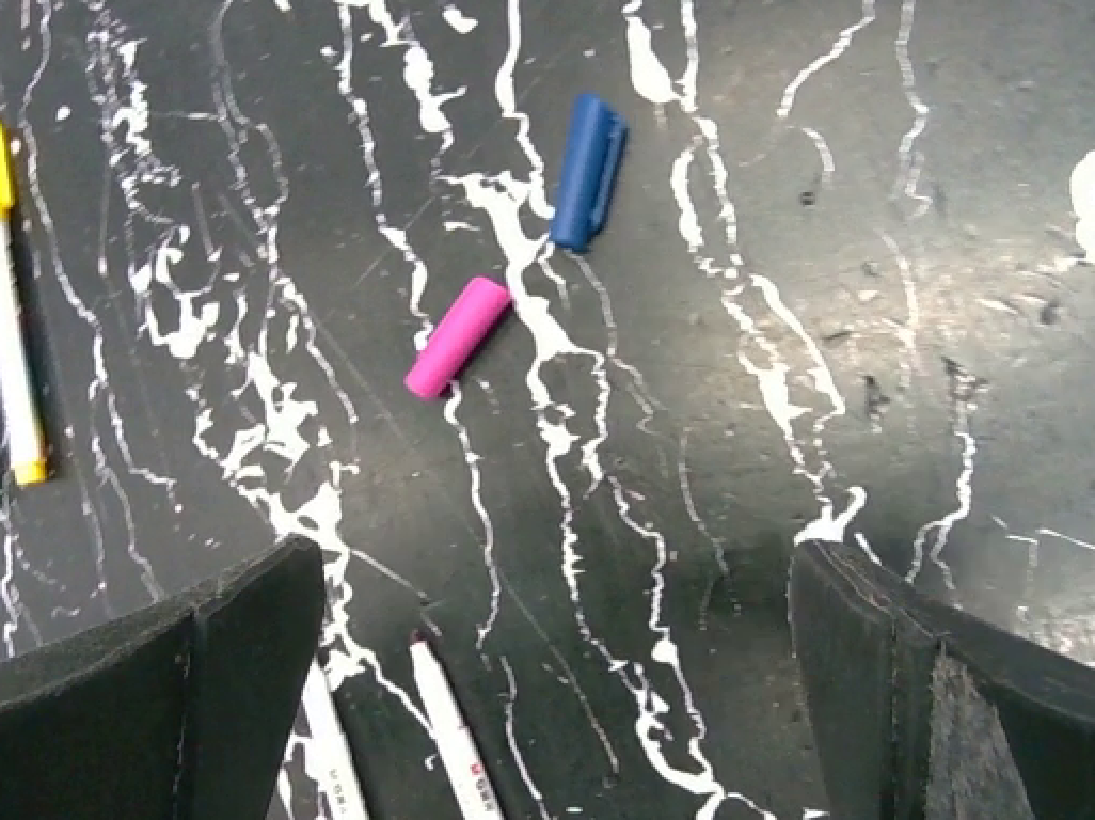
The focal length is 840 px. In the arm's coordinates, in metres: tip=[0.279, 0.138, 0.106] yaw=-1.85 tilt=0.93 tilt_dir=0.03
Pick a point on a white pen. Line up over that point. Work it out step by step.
White pen: at (464, 767)
Spot straight below the gripper: (689, 516)
Offset right in the picture ≈ -0.067 m
Offset up in the picture ≈ -0.078 m
Picture right, in the arm's axes = (cos(yaw), sin(yaw)) = (cos(-1.85), sin(-1.85)) = (-0.276, -0.961)
Picture up, in the arm's axes = (-sin(yaw), cos(yaw)) = (0.961, -0.276)
Move = offset right * picture right + offset up * picture up = -0.067 * (-0.276, -0.961) + (-0.078) * (0.961, -0.276) = (-0.056, 0.086) m
Goal = tip + move = (0.279, 0.138) + (-0.056, 0.086) = (0.223, 0.224) m
Length of the move = sqrt((-0.056)^2 + 0.086^2) = 0.103 m
Lined up before moving (within 0.02 m)? 0.103 >= 0.02, so no
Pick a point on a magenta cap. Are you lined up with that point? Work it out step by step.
Magenta cap: at (483, 302)
Spot straight below the gripper: (689, 516)
Offset right in the picture ≈ -0.058 m
Offset up in the picture ≈ 0.061 m
Picture right, in the arm's axes = (cos(yaw), sin(yaw)) = (cos(-1.85), sin(-1.85)) = (-0.276, -0.961)
Picture up, in the arm's axes = (-sin(yaw), cos(yaw)) = (0.961, -0.276)
Move = offset right * picture right + offset up * picture up = -0.058 * (-0.276, -0.961) + 0.061 * (0.961, -0.276) = (0.075, 0.039) m
Goal = tip + move = (0.279, 0.138) + (0.075, 0.039) = (0.354, 0.177) m
Length of the move = sqrt(0.075^2 + 0.039^2) = 0.085 m
Lined up (within 0.02 m)? 0.085 >= 0.02, so no
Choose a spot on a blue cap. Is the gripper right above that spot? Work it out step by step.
Blue cap: at (596, 131)
Spot straight below the gripper: (689, 516)
Offset right in the picture ≈ -0.023 m
Offset up in the picture ≈ 0.107 m
Picture right, in the arm's axes = (cos(yaw), sin(yaw)) = (cos(-1.85), sin(-1.85)) = (-0.276, -0.961)
Picture up, in the arm's axes = (-sin(yaw), cos(yaw)) = (0.961, -0.276)
Move = offset right * picture right + offset up * picture up = -0.023 * (-0.276, -0.961) + 0.107 * (0.961, -0.276) = (0.109, -0.007) m
Goal = tip + move = (0.279, 0.138) + (0.109, -0.007) = (0.388, 0.131) m
Length of the move = sqrt(0.109^2 + (-0.007)^2) = 0.109 m
Lined up (within 0.02 m)? 0.109 >= 0.02, so no
